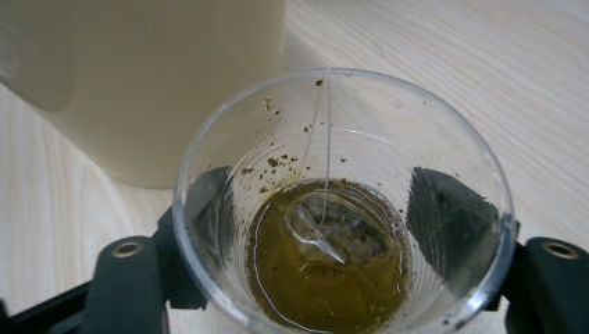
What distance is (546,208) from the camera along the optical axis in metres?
0.154

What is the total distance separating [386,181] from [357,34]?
158 millimetres

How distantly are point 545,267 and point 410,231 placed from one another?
0.064 metres

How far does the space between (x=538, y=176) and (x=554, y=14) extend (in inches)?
6.58

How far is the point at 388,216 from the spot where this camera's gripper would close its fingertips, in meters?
0.046

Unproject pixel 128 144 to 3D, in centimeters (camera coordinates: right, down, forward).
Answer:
(-8.0, -1.1, 14.6)

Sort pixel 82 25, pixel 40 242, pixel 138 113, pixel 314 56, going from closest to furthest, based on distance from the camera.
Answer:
pixel 82 25 → pixel 138 113 → pixel 40 242 → pixel 314 56

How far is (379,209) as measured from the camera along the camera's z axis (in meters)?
0.143

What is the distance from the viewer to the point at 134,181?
0.178 meters

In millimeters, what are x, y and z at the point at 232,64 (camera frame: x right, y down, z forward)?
(-28, -46, 136)

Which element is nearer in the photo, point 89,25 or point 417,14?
point 89,25

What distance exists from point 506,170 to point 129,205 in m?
0.217

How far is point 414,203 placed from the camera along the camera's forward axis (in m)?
0.119

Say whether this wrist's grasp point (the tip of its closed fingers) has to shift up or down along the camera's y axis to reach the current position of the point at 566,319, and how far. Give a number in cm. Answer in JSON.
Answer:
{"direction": "down", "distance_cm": 1.9}

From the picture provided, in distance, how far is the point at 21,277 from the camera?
6.30 inches

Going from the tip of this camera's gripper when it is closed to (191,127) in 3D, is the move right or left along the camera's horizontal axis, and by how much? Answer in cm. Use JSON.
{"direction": "left", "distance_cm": 5.9}

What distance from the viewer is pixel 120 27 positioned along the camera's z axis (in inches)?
3.92

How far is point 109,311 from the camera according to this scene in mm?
51

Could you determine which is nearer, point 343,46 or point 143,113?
point 143,113

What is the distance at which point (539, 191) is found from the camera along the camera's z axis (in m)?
0.159

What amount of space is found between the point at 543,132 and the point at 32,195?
316 mm

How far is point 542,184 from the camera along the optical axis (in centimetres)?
16.1

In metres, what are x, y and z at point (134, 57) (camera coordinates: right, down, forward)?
(-0.058, -0.040, 0.110)

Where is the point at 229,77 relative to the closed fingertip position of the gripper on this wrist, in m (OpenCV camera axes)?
(-0.038, -0.048, 0.027)

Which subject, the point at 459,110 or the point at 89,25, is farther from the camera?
the point at 459,110

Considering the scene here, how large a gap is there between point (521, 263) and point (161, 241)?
8.2 cm

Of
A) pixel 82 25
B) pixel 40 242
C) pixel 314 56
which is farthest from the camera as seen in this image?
pixel 314 56
